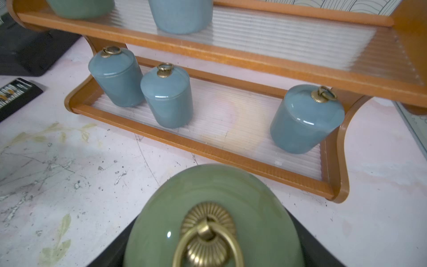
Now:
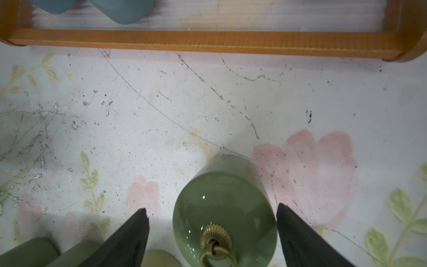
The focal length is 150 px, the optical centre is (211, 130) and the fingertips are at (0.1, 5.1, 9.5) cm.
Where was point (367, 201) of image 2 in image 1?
out of view
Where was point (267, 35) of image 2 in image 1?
[255, 162]
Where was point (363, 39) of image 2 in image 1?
[311, 181]
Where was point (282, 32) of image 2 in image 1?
[264, 163]
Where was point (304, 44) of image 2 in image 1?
[277, 174]
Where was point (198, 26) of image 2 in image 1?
[211, 143]
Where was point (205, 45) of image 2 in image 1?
[215, 156]
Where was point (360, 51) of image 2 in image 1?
[310, 189]
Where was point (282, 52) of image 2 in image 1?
[264, 175]
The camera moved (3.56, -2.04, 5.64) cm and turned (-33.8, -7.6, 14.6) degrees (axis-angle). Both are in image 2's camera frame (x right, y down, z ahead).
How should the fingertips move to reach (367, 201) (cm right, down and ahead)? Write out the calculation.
In image 1: out of view, so can't triangulate
Depth ≈ 15.3 cm
Right of the camera ≈ 16.0 cm
Down from the camera ≈ 6.8 cm
From the fingertips = (right, down, depth) - fingertips = (16.0, 6.8, 15.3) - (0.1, 5.1, 9.5) = (15.9, 1.7, 5.8) cm
Between the fingers? no
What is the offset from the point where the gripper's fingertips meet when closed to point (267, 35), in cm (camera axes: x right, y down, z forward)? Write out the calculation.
In image 1: (255, 162)
Lens distortion: small, but non-square pixels can throw off triangulation
Depth ≈ 14.8 cm
Right of the camera ≈ 5.6 cm
Down from the camera ≈ -8.8 cm
From the fingertips = (right, down, depth) - fingertips = (5.6, -8.8, 14.8) - (0.1, 5.1, 9.5) = (5.5, -13.9, 5.3) cm
Between the fingers? no
